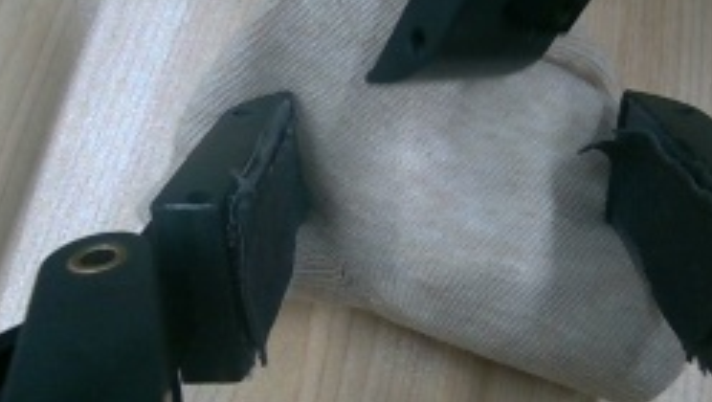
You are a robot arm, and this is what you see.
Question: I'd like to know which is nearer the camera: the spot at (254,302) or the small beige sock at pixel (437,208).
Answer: The spot at (254,302) is closer to the camera.

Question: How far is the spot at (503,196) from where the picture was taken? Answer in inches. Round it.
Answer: Close to 4in.

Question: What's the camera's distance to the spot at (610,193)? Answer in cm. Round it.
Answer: 10cm or so.

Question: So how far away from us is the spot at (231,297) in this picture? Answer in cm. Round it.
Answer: That's 7cm.

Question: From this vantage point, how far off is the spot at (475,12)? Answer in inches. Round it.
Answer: About 3in.

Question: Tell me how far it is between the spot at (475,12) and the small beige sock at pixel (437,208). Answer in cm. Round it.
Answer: About 3cm.

